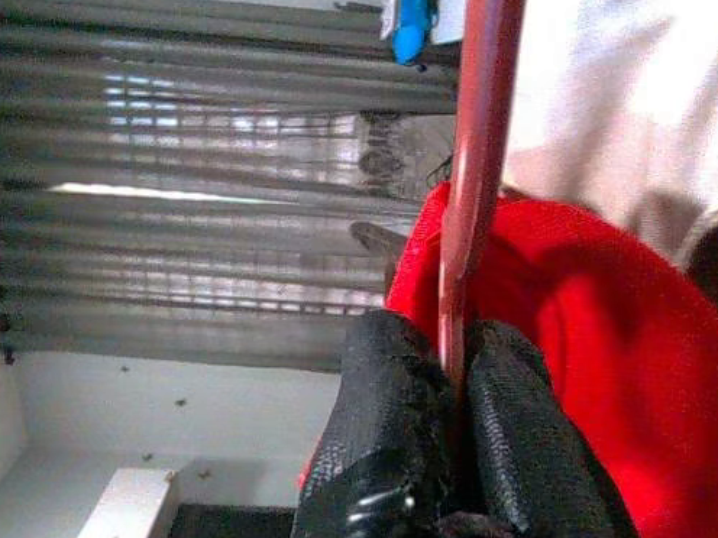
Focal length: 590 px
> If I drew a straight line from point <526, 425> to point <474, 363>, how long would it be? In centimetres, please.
That's roughly 1.4 centimetres.
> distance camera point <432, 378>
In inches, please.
Its depth is about 2.9 inches.
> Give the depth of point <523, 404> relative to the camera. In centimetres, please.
It's about 6.9 centimetres away.
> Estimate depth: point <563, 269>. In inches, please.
4.7 inches, roughly.
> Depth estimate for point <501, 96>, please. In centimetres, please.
Point <501, 96> sits about 6.6 centimetres away.
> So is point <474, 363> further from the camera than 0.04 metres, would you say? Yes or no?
Yes.
